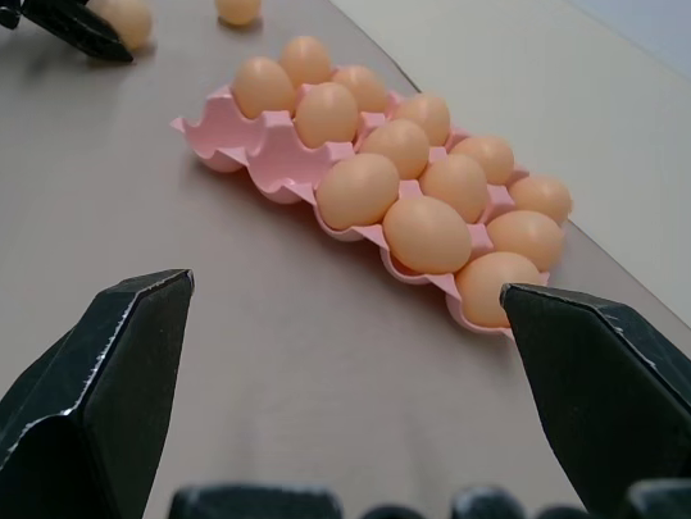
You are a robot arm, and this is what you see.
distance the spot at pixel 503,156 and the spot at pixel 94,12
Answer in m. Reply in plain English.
~0.294 meters
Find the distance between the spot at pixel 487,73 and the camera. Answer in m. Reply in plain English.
It's roughly 0.509 meters from the lens.
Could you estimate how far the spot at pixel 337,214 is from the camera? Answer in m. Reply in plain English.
Approximately 0.271 meters.
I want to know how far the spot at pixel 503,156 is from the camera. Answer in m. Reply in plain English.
Close to 0.328 meters.
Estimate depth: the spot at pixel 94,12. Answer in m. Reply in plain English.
Around 0.338 meters.
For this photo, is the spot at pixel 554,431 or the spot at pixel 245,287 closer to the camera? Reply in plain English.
The spot at pixel 554,431 is nearer.
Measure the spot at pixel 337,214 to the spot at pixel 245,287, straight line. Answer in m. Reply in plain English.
That's roughly 0.062 meters.
